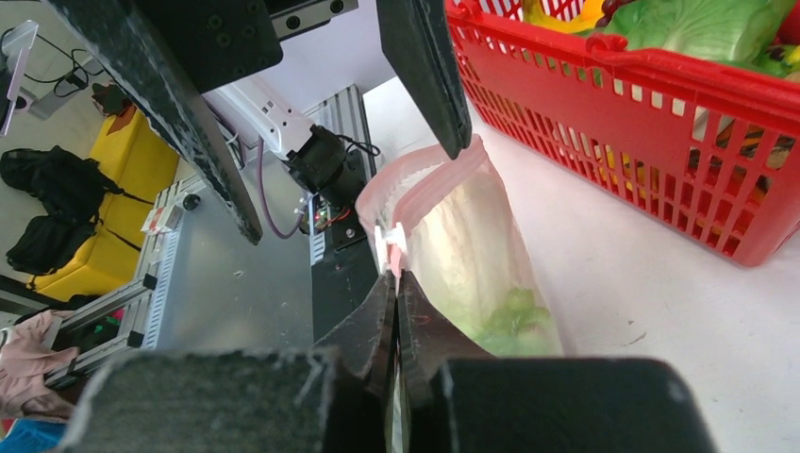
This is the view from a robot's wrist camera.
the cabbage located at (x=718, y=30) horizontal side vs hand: right
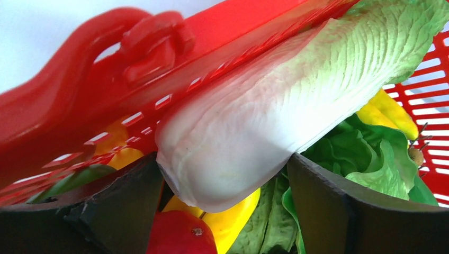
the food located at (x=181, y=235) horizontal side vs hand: left
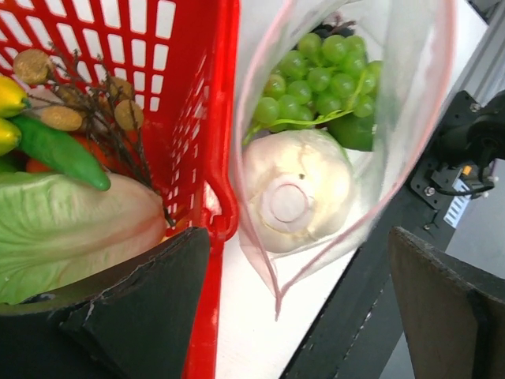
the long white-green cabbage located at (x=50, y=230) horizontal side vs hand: left
